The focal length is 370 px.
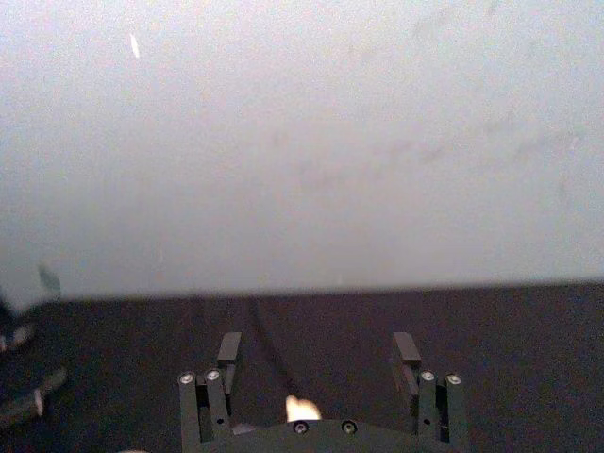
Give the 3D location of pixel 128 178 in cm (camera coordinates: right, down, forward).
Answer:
(-24.2, -6.8, 52.4)

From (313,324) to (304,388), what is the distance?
9.2 centimetres

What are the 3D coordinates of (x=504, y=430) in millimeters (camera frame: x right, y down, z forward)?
(159, 159, 286)

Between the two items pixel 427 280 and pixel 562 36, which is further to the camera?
pixel 427 280

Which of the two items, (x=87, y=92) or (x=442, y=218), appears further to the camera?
(x=87, y=92)

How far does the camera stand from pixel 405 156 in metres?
0.38

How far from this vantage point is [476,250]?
414 millimetres

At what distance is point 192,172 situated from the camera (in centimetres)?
48.2

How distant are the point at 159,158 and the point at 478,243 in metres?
0.41

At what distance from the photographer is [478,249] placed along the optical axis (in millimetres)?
413

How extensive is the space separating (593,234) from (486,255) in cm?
9.9

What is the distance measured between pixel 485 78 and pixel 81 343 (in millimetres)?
660

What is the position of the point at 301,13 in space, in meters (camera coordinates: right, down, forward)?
(0.002, -0.197, 0.341)

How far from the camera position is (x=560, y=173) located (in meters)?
0.34

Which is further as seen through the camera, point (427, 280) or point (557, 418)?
point (427, 280)

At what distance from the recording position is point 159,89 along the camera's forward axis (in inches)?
16.98

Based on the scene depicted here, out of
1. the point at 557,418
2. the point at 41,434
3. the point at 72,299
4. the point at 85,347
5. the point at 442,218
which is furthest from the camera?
the point at 72,299

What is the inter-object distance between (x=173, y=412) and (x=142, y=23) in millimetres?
426

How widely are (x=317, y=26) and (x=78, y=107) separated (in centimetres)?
33.8

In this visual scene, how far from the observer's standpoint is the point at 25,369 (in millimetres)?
582

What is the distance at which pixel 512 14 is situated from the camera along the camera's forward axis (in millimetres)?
293

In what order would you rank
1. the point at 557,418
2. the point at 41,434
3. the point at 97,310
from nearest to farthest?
the point at 557,418, the point at 41,434, the point at 97,310

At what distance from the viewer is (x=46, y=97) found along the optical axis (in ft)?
1.61
